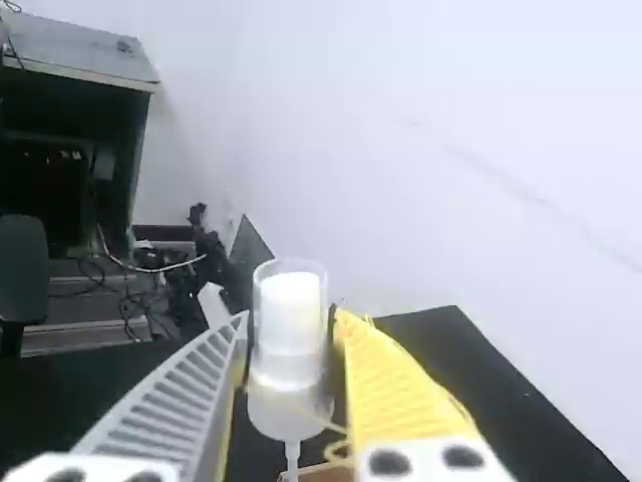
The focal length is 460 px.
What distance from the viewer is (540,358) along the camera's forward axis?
713mm

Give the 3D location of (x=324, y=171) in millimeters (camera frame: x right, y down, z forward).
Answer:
(38, -165, 1181)

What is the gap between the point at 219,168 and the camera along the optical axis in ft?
5.564

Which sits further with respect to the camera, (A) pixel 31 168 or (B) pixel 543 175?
(A) pixel 31 168

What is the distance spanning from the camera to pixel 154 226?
1916 millimetres

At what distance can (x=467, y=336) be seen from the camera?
0.799 m

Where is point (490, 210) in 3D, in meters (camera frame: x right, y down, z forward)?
(0.310, -0.042, 0.787)

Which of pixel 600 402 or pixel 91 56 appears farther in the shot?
pixel 91 56

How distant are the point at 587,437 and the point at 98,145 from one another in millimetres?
1668

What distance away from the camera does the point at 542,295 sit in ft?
2.341

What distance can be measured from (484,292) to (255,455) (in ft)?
1.641

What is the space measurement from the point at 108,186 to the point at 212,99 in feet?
1.794

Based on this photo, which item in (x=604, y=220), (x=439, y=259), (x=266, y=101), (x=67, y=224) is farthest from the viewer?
(x=67, y=224)

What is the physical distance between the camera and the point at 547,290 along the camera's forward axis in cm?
70.6

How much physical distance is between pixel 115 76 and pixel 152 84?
13.1cm

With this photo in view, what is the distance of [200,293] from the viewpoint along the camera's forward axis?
1635mm

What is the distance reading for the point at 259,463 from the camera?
1.524ft

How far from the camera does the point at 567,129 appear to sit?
683 millimetres

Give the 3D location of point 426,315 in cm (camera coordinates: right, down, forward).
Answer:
(21.2, 14.7, 82.8)

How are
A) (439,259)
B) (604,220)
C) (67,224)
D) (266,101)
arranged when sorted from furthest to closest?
(67,224)
(266,101)
(439,259)
(604,220)

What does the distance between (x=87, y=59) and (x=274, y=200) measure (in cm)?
87.8

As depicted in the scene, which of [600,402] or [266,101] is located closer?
[600,402]

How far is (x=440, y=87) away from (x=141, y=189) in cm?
134.2
